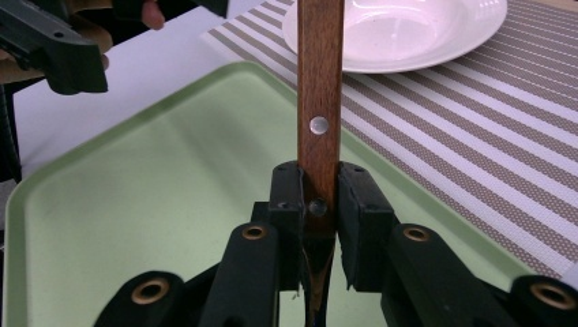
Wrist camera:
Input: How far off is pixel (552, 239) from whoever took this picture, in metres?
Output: Its depth is about 0.173 m.
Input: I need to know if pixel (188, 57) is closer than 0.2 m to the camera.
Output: no
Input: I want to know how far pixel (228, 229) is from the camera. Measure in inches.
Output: The camera is 8.5 in from pixel (228, 229).
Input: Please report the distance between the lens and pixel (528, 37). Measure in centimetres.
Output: 28.2 cm or so.
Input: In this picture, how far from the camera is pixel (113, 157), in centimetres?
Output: The camera is 29.0 cm from pixel (113, 157).
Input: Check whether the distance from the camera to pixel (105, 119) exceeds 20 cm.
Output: yes
